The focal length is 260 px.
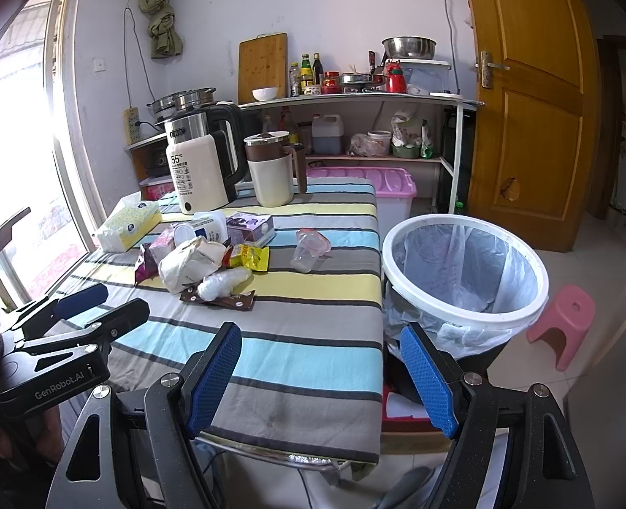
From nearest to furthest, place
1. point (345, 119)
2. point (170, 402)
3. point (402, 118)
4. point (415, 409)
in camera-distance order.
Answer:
point (170, 402)
point (415, 409)
point (402, 118)
point (345, 119)

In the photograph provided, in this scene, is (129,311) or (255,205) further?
(255,205)

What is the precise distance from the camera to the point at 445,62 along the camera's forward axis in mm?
817

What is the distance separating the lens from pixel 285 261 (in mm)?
338

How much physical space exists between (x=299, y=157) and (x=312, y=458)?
42.7 centimetres

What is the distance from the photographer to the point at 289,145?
429 mm

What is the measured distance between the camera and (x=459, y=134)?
2.748 feet

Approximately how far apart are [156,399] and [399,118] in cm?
125.3

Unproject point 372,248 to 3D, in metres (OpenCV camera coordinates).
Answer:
(0.081, -0.009, 0.348)

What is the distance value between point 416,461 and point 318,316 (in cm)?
54.8

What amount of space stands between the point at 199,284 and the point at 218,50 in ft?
5.555

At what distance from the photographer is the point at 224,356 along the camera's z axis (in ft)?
0.314

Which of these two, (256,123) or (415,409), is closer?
(415,409)

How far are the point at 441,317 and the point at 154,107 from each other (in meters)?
1.847

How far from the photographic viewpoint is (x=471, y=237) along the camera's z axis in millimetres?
387

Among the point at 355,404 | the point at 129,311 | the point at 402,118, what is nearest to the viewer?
the point at 129,311

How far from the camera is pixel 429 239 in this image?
1.331 ft

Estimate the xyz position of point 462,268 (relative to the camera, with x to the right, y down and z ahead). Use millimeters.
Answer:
(269, 23, 411)

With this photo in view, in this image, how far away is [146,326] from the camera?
0.254 meters

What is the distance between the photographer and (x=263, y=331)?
24.2 centimetres

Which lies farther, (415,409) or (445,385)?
(415,409)

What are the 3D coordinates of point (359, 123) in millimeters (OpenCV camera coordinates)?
(254, -733, 1312)

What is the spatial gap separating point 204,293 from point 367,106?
138.1cm
